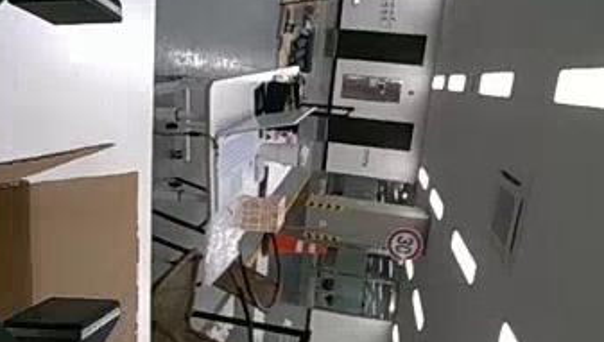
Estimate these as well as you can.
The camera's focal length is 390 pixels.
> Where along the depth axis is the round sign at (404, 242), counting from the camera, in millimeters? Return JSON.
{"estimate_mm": 4943}
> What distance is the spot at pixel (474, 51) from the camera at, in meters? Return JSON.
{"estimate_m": 6.285}
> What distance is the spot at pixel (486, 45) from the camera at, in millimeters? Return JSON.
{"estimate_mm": 5590}
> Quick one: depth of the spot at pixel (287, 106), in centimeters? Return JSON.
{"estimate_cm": 158.1}
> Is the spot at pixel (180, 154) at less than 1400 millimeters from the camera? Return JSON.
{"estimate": false}
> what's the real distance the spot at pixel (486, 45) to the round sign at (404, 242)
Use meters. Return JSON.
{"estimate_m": 3.167}
